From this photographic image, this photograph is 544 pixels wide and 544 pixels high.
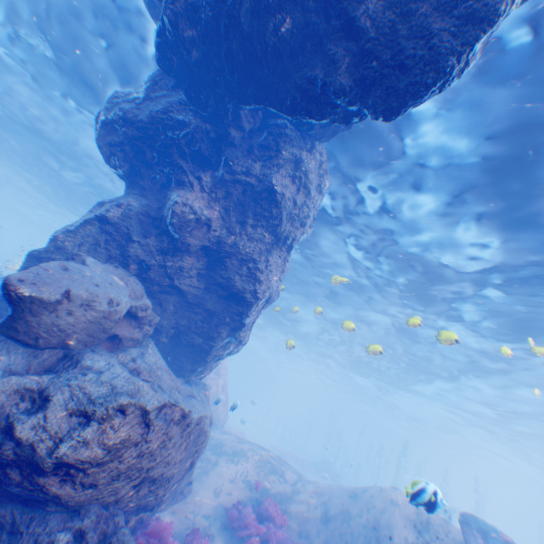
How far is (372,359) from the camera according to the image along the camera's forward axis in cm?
2920

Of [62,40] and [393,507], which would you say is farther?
[62,40]

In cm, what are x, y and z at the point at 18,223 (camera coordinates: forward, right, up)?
(5316, -4958, 939)

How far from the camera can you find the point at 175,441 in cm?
594

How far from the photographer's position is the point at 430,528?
9.79 meters

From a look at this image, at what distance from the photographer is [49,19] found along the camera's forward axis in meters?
10.5

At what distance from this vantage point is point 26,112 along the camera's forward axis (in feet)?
55.9

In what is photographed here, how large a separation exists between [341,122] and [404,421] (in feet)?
205

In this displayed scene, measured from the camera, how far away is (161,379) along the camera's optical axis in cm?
709

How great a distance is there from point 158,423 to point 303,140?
850 centimetres

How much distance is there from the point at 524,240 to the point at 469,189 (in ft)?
9.88

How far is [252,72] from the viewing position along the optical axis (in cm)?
606

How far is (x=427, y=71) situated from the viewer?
432 centimetres

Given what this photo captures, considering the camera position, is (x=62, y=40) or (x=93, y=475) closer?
(x=93, y=475)

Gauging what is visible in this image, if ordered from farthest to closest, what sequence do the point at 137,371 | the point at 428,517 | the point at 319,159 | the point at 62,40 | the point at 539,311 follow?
the point at 539,311 > the point at 62,40 > the point at 428,517 > the point at 319,159 > the point at 137,371

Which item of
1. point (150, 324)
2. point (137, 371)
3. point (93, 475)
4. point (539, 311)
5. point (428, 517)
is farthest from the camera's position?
point (539, 311)

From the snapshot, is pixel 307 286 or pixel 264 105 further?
pixel 307 286

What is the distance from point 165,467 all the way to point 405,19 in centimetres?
933

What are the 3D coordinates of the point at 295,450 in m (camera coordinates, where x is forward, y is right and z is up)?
(43.38, 3.73, -28.53)

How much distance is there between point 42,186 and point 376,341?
36236mm

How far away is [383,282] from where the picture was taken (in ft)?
52.2

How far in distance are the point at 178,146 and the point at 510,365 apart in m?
22.8

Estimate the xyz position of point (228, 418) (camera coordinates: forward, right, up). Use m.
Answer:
(40.81, -6.57, -22.00)
